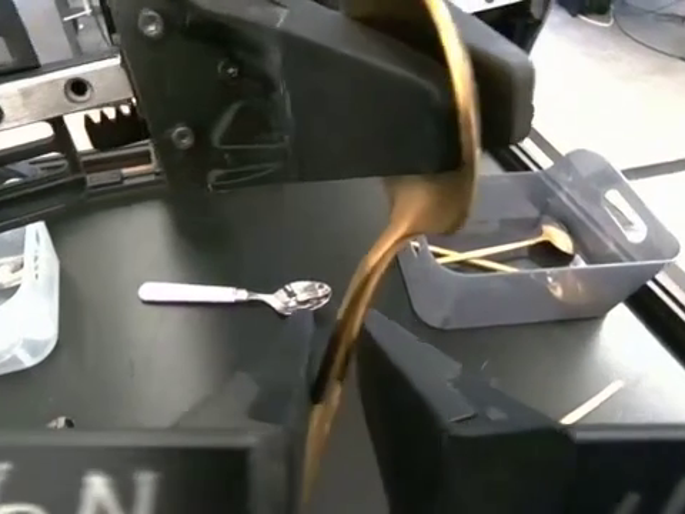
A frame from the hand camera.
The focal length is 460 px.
Query: What is the distance between the camera and the spot at pixel column 338, row 197? A rough figure will do. Tell me briefly.
Result: 19 in, roughly.
Query: Need to know how much deeper the spot at pixel column 133, row 283 is than the spot at pixel column 183, row 84. A rough figure will do. Tell me briefly.
Result: Around 12 in deeper.
Query: quick q: the spot at pixel column 544, row 343 farther from cam than the spot at pixel column 435, row 416?
Result: yes
Query: Judging from the image, how far is the spot at pixel column 133, row 283 from the spot at pixel column 435, row 416? A rough figure will do. Tell me briefly.
Result: Around 15 in, point to point.
Query: what is distance between the spot at pixel column 544, row 343 and the spot at pixel column 338, row 197
A rough figure will do. Answer in a sentence.
Result: That's roughly 9 in.
